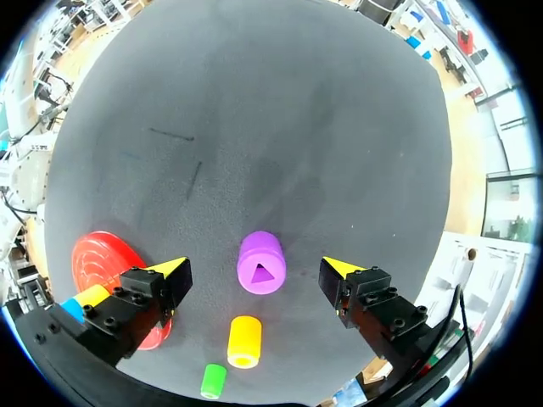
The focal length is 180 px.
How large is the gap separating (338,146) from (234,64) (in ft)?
0.450

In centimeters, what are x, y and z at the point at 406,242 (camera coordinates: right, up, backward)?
(16.5, -5.0, -15.1)

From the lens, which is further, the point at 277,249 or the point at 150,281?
the point at 277,249

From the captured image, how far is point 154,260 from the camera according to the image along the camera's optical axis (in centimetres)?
15.6

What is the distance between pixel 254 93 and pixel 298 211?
0.118m

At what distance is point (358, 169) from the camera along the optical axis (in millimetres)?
151

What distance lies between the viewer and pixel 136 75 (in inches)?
6.06

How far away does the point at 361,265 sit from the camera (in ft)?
0.501

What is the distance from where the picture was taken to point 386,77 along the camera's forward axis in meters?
0.145

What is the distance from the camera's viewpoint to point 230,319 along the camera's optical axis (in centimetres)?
15.6

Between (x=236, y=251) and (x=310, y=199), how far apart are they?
80 millimetres

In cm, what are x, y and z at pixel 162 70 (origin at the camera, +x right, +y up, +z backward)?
(-12.2, 15.7, -15.3)

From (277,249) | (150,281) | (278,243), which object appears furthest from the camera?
(278,243)

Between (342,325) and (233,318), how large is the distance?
124mm

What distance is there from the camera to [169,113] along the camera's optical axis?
15.4cm

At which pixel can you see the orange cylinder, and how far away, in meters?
(245, 342), 0.119 meters

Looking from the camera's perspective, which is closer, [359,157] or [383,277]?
[383,277]

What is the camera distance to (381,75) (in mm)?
145

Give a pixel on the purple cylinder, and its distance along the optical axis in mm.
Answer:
(260,264), 104 mm
